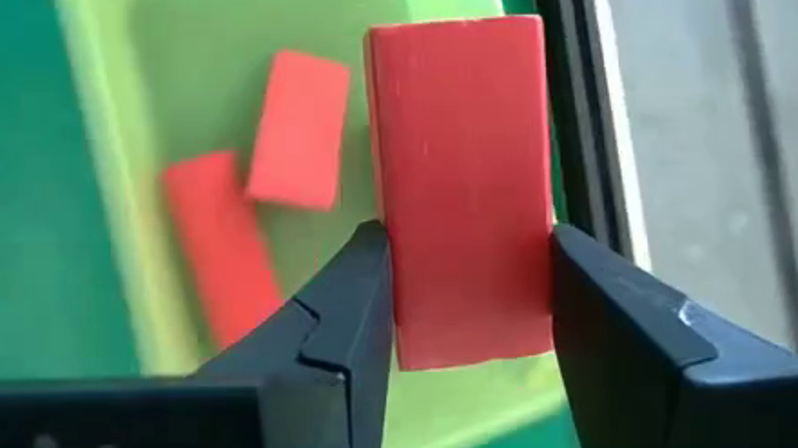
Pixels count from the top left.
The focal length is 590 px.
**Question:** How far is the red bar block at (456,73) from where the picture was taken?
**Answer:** roughly 3.7 inches

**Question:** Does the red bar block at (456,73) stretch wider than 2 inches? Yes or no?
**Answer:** no

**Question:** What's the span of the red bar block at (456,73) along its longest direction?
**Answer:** roughly 2.2 inches

